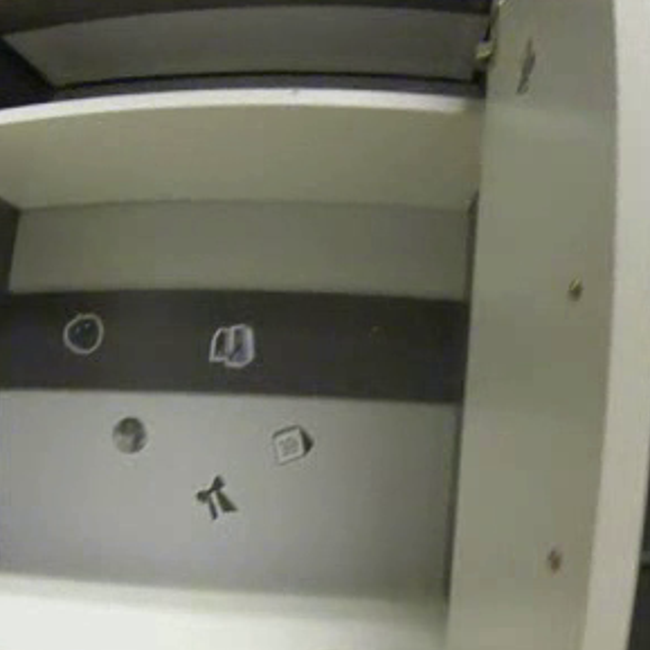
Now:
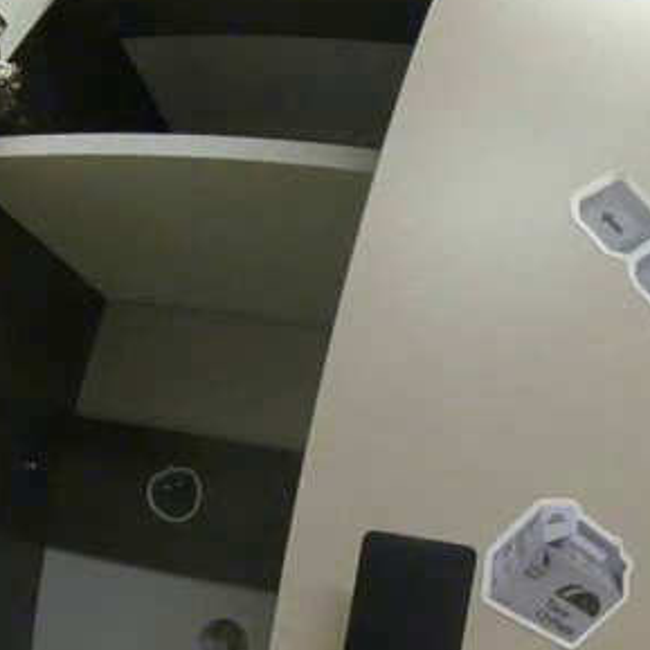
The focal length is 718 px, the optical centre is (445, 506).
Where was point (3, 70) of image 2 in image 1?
out of view
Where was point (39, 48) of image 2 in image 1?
out of view
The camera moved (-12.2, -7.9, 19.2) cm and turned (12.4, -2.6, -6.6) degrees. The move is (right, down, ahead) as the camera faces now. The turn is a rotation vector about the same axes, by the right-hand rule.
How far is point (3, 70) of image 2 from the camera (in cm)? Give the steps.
Match in image 1: out of view, so can't triangulate
Estimated depth: about 25.1 cm
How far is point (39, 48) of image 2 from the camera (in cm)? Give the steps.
Match in image 1: out of view, so can't triangulate
Estimated depth: about 28.0 cm
